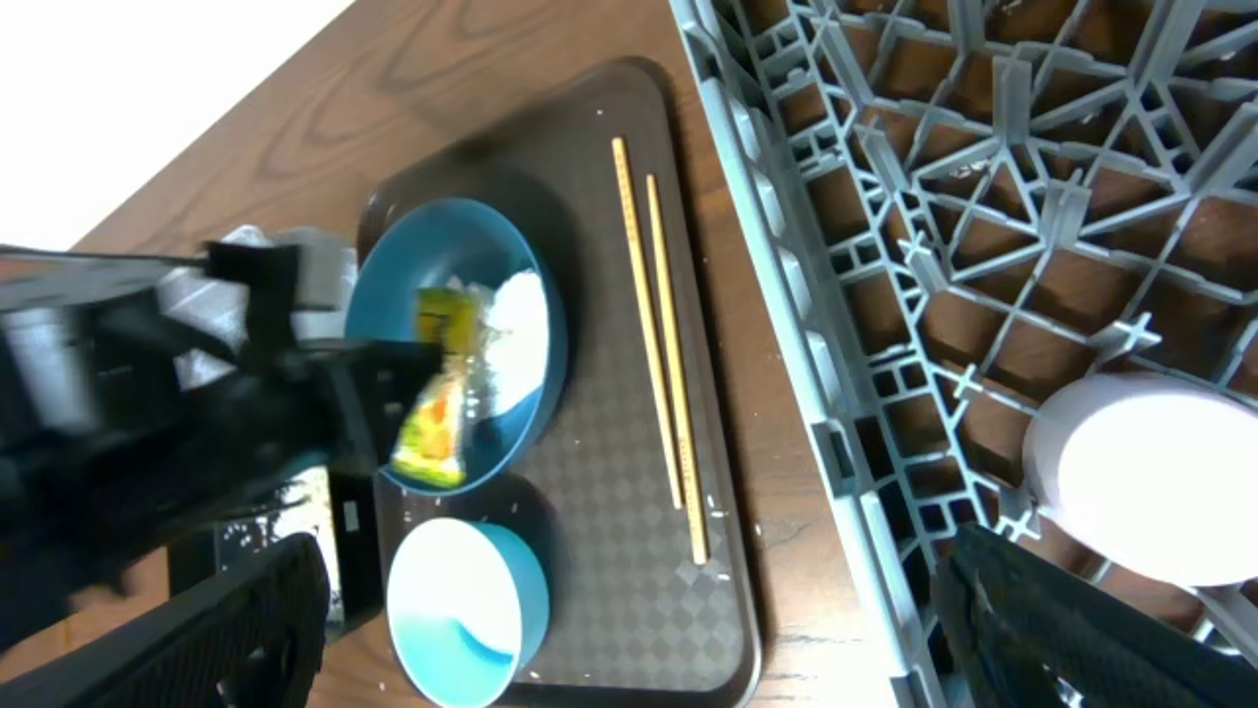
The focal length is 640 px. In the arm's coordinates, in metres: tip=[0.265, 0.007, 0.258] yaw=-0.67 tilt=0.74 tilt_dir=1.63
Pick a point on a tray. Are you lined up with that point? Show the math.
Tray: pixel (653, 638)
Where the gripper would land if it went straight down: (880, 477)
Error right in the image ~ -0.142 m
Error up in the image ~ -0.107 m
Image right, in the arm's axes = (cos(yaw), sin(yaw)) = (cos(-0.67), sin(-0.67)) = (0.784, -0.621)
Image up, in the arm's axes = (-sin(yaw), cos(yaw)) = (0.621, 0.784)
Move = error right * image right + error up * image up = -0.142 * (0.784, -0.621) + (-0.107) * (0.621, 0.784) = (-0.178, 0.004) m
Goal = tip + move = (0.265, 0.007) + (-0.178, 0.004) = (0.087, 0.011) m
Length of the move = sqrt((-0.178)**2 + 0.004**2) = 0.178 m
Lined up (within 0.02 m)? 0.178 >= 0.02, so no
